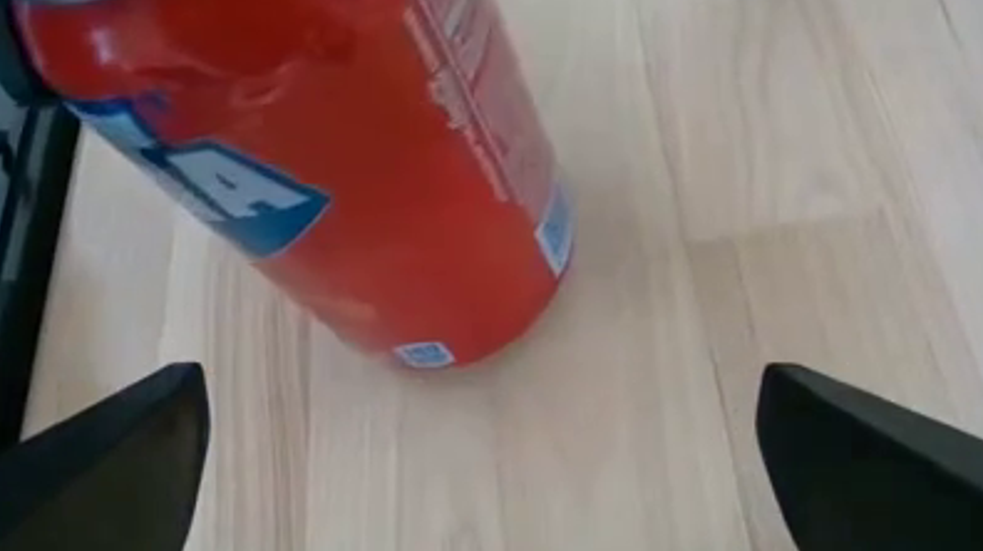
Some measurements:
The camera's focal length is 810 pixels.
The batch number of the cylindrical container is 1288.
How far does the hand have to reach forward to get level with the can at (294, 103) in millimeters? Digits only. 14
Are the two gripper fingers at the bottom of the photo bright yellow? No, the gripper fingers are black or dark grey.
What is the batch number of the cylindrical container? 1288
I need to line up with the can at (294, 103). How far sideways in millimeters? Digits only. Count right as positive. -27
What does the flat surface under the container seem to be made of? Light-coloured wood
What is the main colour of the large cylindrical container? The container is mainly red.
